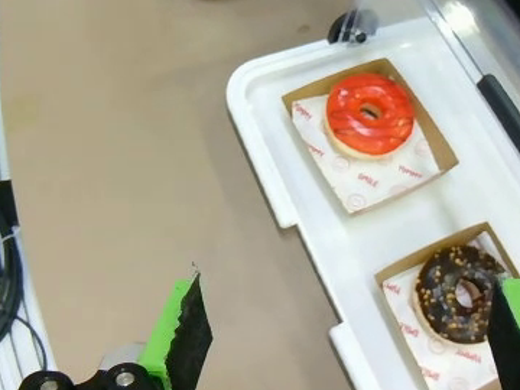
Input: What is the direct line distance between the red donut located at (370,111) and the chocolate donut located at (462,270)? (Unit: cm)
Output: 18.0cm
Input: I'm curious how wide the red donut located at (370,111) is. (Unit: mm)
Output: 87mm
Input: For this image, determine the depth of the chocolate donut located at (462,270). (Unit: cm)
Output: 45.3cm
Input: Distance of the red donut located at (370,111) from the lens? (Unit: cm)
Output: 52.2cm
